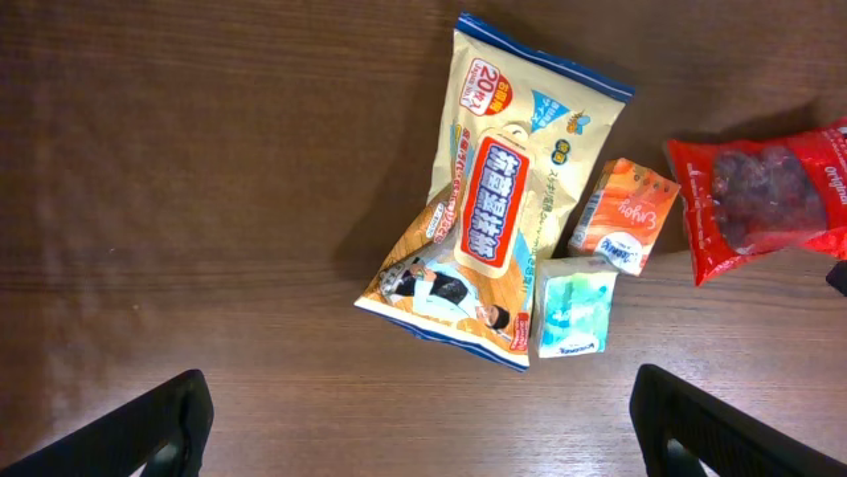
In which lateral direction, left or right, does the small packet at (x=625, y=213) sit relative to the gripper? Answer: right
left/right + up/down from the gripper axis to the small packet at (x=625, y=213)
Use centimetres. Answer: right by 14.7 centimetres, then down by 4.9 centimetres
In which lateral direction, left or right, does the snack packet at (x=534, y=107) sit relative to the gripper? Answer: right
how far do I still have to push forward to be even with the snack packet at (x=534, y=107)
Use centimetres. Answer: 24.0 centimetres
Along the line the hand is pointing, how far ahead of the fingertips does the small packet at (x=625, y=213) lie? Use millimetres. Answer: 220 millimetres
